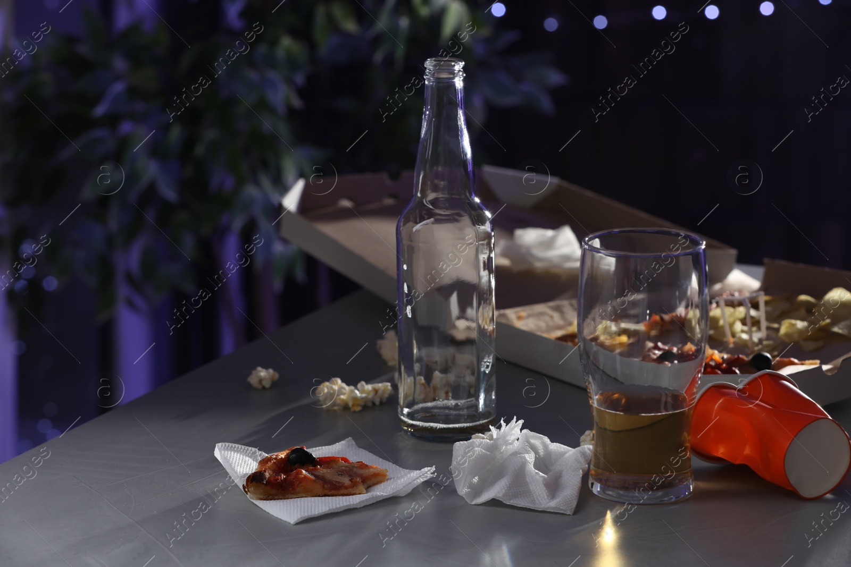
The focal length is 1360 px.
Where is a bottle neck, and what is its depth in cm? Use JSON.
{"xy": [444, 141], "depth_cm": 82.2}
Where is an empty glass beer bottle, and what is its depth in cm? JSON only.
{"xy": [443, 279], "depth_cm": 84.1}
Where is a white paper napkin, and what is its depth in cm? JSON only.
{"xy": [321, 505], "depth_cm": 74.8}
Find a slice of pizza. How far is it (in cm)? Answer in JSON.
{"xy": [309, 477], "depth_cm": 76.3}
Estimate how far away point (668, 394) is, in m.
0.75
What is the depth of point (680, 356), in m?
0.74
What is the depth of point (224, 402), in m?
0.91
